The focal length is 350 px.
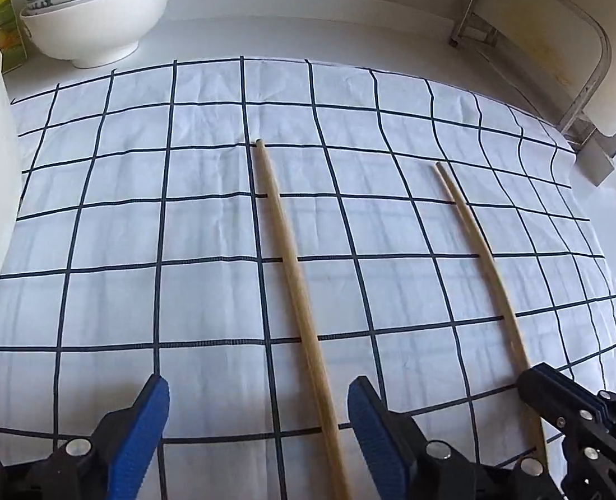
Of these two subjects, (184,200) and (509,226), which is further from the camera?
(509,226)

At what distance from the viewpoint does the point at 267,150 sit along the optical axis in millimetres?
197

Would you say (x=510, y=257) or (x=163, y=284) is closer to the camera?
(x=163, y=284)

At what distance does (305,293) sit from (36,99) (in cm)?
24.7

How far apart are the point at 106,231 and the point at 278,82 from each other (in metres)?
0.151

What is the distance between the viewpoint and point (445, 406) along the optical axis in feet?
0.456

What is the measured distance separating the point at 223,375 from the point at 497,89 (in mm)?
445

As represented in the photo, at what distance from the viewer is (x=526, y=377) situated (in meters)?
0.146

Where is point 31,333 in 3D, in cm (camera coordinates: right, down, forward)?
(-12.4, 3.4, 11.5)

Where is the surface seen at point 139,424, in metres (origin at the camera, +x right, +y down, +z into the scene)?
(-0.045, 0.047, 0.077)

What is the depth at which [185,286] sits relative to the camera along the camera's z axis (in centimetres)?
14.3

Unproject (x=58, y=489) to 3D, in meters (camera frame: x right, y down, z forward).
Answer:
(-0.051, 0.049, 0.044)

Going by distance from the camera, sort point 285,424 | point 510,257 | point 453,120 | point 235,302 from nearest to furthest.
point 285,424 → point 235,302 → point 510,257 → point 453,120

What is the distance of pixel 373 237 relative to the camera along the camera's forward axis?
0.589 feet

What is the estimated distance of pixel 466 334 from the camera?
0.161 metres

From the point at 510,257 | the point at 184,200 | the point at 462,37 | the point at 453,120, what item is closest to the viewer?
the point at 184,200

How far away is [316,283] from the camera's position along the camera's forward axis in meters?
0.158

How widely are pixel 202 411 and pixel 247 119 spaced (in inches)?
6.79

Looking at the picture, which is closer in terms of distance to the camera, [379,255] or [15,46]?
[379,255]

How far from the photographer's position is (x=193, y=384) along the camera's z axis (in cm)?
12.2

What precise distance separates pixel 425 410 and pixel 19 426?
0.596ft

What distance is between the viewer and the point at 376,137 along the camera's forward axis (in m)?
0.225

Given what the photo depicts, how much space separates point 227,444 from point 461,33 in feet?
1.782
